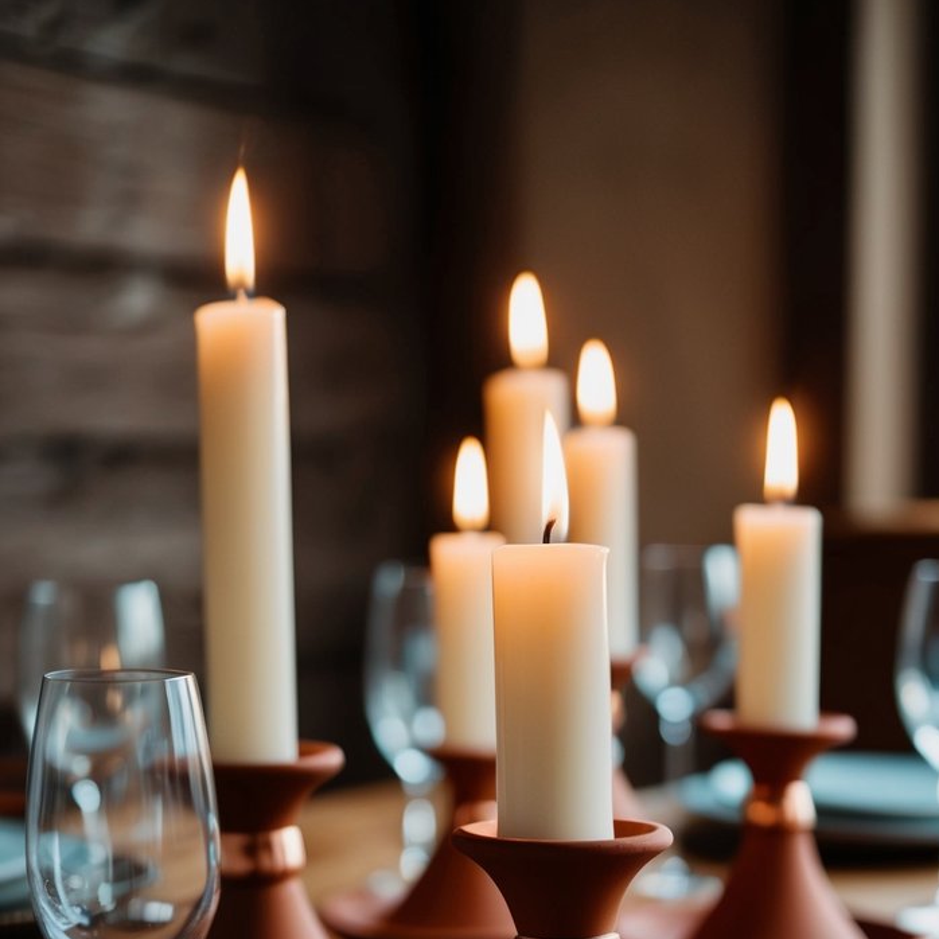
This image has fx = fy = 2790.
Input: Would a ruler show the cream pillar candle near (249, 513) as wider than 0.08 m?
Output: No.
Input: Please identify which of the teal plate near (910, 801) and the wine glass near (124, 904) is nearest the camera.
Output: The wine glass is in front.
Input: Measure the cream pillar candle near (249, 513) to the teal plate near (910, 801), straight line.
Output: Close to 0.685 m.
